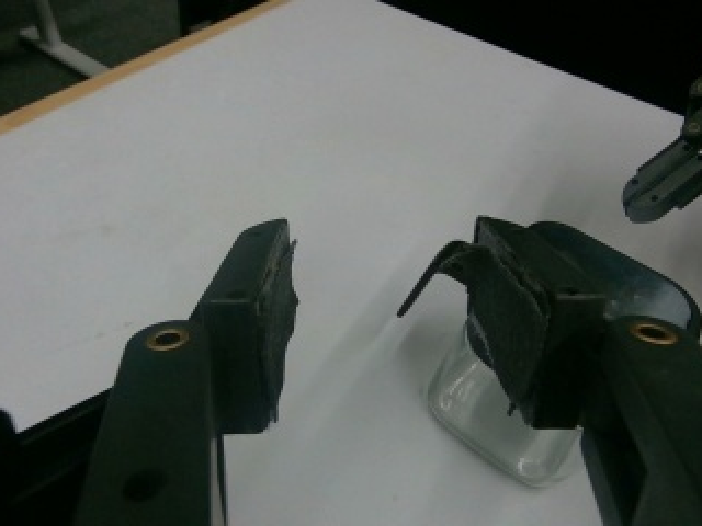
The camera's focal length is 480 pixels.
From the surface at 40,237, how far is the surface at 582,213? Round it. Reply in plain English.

Close to 14 in.

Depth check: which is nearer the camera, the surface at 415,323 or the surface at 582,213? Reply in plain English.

The surface at 415,323, by the look of it.

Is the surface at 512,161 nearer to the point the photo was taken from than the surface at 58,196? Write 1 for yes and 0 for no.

0

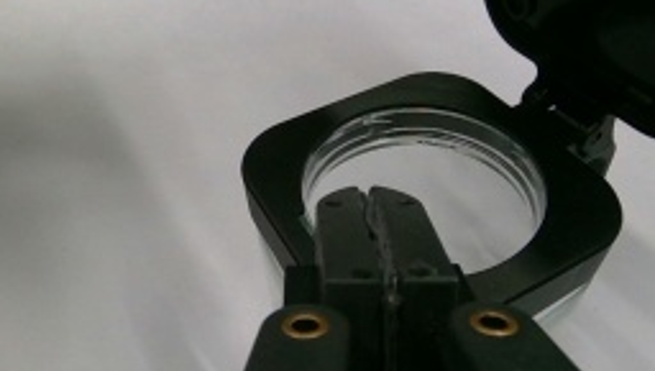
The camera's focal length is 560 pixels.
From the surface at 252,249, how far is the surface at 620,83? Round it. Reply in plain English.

Close to 6 in.

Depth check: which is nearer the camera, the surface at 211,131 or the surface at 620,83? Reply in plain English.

The surface at 620,83, by the look of it.

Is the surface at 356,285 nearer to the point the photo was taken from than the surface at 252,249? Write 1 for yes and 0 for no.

1

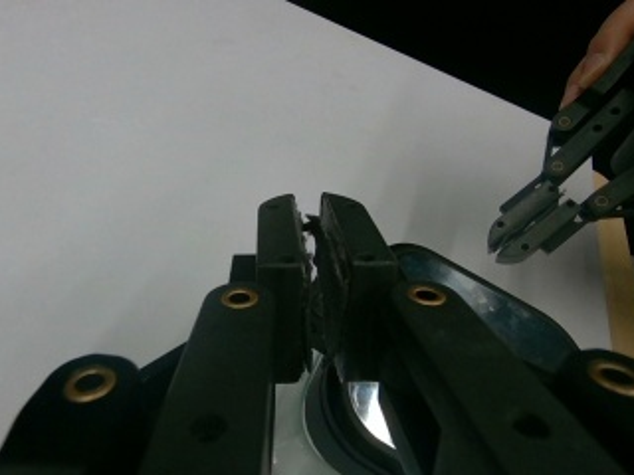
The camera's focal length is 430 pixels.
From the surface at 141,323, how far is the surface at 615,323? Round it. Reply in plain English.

Close to 12 in.

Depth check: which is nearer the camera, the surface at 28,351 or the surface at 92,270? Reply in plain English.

The surface at 28,351, by the look of it.

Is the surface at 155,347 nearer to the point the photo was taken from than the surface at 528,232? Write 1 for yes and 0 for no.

1

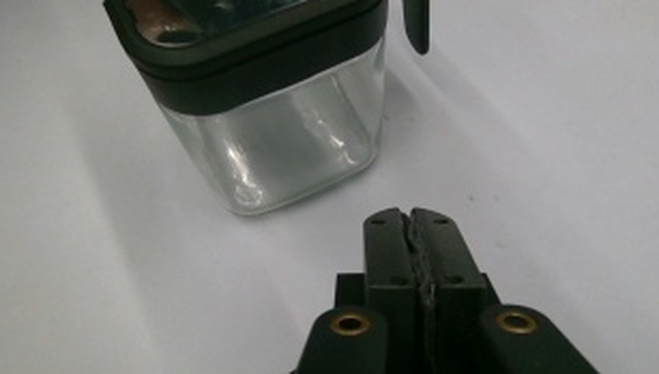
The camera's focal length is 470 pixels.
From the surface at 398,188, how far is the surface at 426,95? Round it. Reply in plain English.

Close to 2 in.

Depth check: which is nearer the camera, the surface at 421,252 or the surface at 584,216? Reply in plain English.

The surface at 421,252, by the look of it.

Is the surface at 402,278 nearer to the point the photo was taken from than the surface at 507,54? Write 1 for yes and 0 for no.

1

